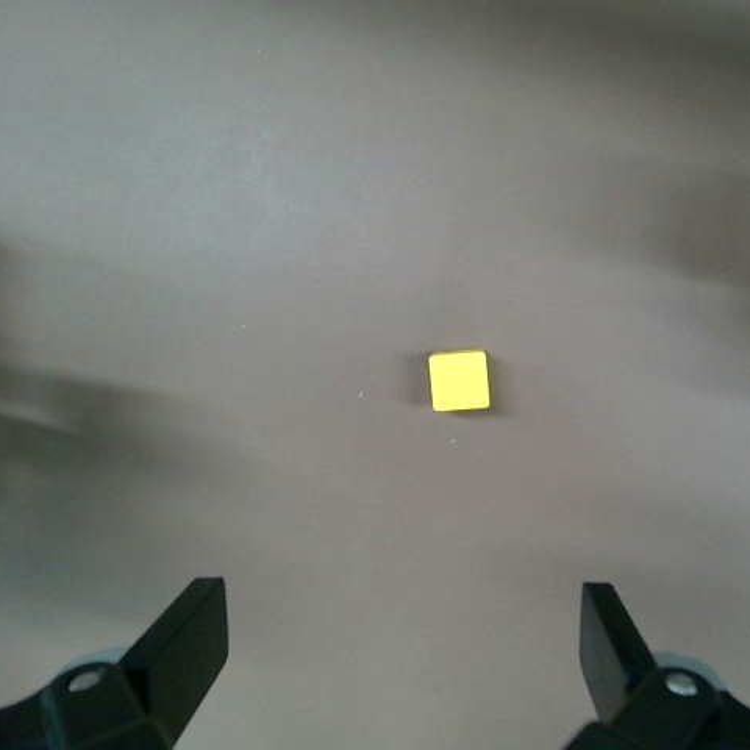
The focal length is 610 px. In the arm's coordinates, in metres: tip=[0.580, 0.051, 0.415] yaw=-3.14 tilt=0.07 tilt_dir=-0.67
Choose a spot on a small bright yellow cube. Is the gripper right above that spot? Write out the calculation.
Small bright yellow cube: pixel (461, 386)
Where the gripper would land: (458, 409)
Error right in the picture ≈ 0.004 m
Error up in the picture ≈ 0.026 m
Picture right, in the arm's axes = (cos(yaw), sin(yaw)) = (cos(-3.14), sin(-3.14)) = (-1.000, -0.002)
Picture up, in the arm's axes = (-sin(yaw), cos(yaw)) = (0.002, -1.000)
Move = error right · picture right + error up · picture up = 0.004 · (-1.000, -0.002) + 0.026 · (0.002, -1.000) = (-0.004, -0.026) m
New position = tip + move = (0.580, 0.051) + (-0.004, -0.026) = (0.576, 0.025) m
Length of the move = √((-0.004)² + (-0.026)²) = 0.026 m
Lined up (within 0.02 m)? 0.026 ≥ 0.02, so no
